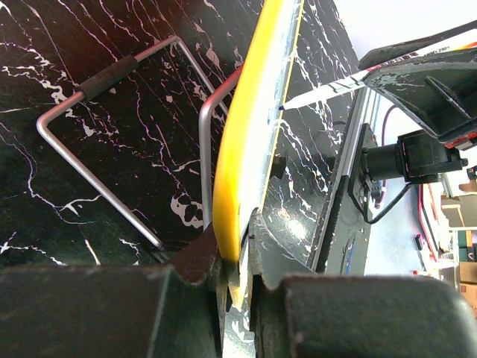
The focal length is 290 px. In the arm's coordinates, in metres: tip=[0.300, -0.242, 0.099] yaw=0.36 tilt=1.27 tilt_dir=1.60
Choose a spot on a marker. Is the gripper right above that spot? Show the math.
Marker: at (464, 40)
Going straight down, the gripper lands at: (145, 229)
Gap right in the image ≈ 0.097 m
Gap up in the image ≈ 0.112 m
Image right, in the arm's axes = (cos(yaw), sin(yaw)) = (cos(0.36), sin(0.36)) = (0.936, 0.352)
Image up, in the arm's axes = (-sin(yaw), cos(yaw)) = (-0.352, 0.936)
Move = gap right × image right + gap up × image up = 0.097 × (0.936, 0.352) + 0.112 × (-0.352, 0.936) = (0.051, 0.139) m
Goal = tip + move = (0.300, -0.242) + (0.051, 0.139) = (0.351, -0.103) m
Distance to move = √(0.051² + 0.139²) = 0.148 m
Lined up (within 0.02 m)? 0.148 ≥ 0.02, so no
